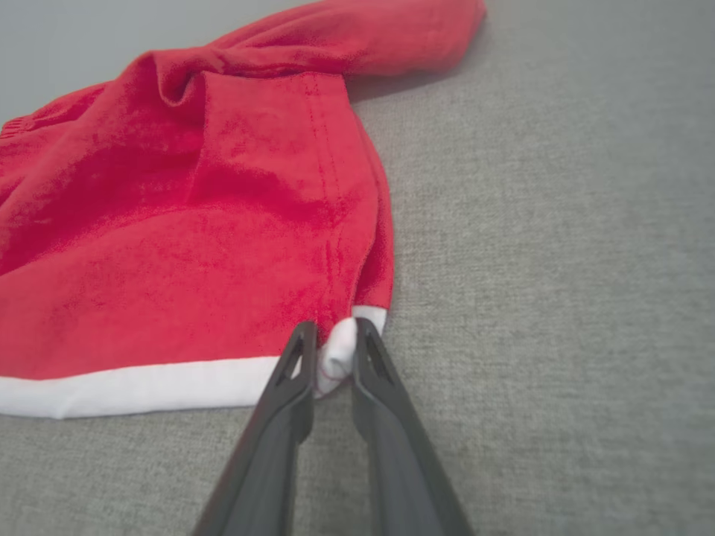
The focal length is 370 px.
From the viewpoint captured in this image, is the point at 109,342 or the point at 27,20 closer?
the point at 109,342

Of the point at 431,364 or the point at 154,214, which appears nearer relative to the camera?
the point at 431,364

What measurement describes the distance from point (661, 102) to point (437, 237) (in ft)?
0.275

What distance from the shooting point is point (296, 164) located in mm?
138

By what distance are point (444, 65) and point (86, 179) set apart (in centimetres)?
15.9

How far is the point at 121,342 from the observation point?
0.121 metres

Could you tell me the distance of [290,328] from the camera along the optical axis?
10.8 centimetres

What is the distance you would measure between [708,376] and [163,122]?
18.7cm

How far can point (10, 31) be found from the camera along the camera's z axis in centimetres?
53.0

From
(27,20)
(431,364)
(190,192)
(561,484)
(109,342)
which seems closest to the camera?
(561,484)

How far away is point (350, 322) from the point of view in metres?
0.097

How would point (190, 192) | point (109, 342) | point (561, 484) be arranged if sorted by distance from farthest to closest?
point (190, 192), point (109, 342), point (561, 484)

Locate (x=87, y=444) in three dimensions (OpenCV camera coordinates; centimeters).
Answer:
(-9.0, 5.9, 11.0)

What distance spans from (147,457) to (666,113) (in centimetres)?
18.9

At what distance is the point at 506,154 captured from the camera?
12.8 centimetres

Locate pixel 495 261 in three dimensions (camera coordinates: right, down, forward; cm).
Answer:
(3.8, -0.2, 10.4)

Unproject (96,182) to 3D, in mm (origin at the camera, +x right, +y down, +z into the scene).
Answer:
(-110, -37, 149)

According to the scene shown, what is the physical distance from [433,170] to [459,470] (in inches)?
3.78

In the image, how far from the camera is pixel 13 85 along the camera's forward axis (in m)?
0.598

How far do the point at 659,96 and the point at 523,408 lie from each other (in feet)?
0.374

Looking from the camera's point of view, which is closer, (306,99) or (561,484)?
(561,484)

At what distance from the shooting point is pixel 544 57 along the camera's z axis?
160 mm

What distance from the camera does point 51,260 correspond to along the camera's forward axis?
14.0 cm
